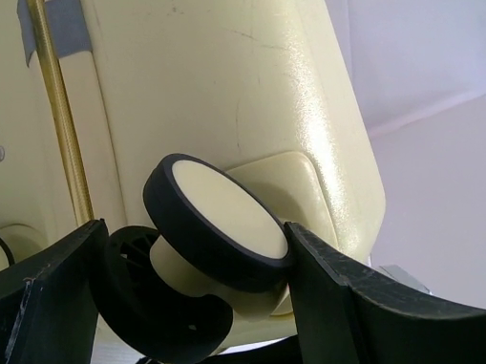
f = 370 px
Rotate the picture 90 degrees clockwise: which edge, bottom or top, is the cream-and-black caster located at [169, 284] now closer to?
Top.
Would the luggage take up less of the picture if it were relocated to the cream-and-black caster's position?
No.
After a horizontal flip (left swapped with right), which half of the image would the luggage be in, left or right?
Right.
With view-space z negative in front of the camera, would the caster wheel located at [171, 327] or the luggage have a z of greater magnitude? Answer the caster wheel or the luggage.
The luggage.
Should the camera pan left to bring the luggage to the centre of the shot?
Yes.
